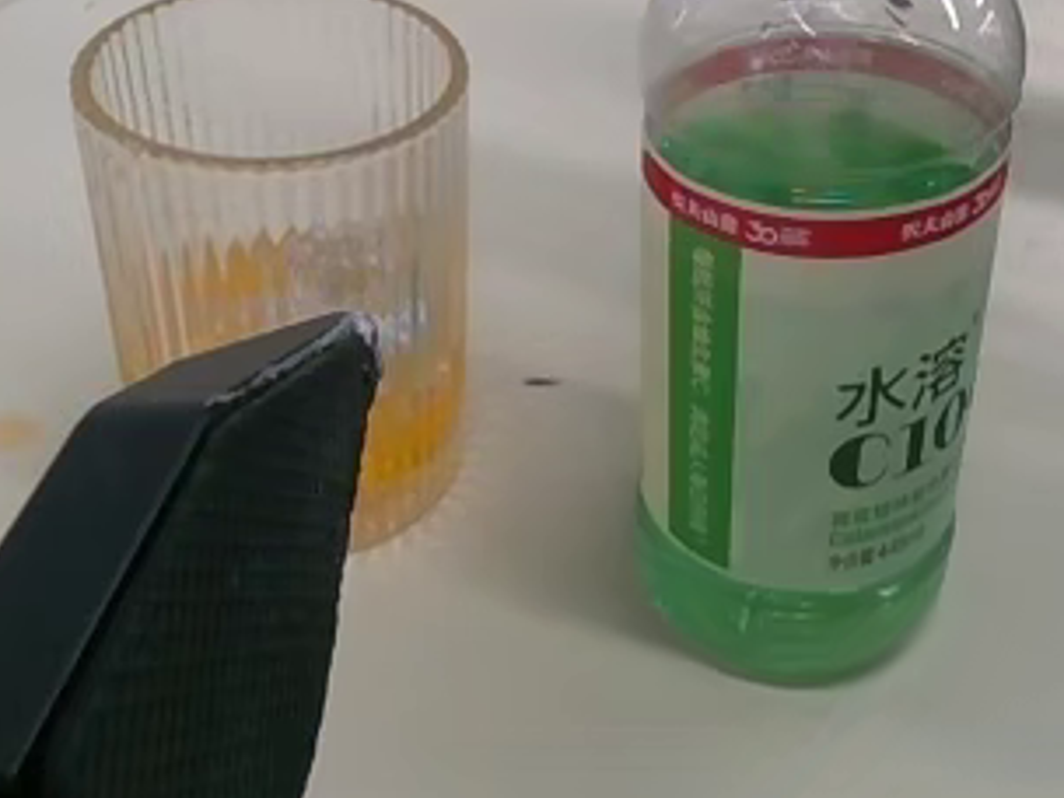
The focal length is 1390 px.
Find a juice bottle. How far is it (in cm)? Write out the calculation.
Location: (831, 57)
Opposite edges: (644, 82), (1019, 89)
Size in pixels = sqrt((1019 - 644)^2 + (89 - 82)^2) = 375 px
True size: about 5.7 cm
Depth = focal length * true size / size in pixels = 1390 * 5.7 / 375 = 21.1 cm
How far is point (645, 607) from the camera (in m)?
0.268
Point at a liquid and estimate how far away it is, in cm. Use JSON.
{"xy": [782, 141], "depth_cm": 20.7}
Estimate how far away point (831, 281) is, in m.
0.214
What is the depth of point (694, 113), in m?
0.209
